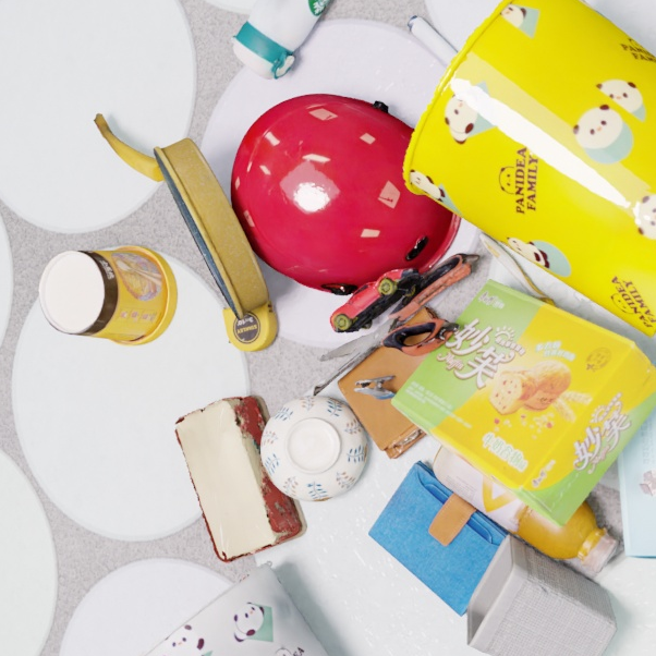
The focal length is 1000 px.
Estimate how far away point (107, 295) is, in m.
1.083
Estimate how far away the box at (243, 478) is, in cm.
108.8
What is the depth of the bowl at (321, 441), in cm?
103.7
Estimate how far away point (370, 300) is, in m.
0.991
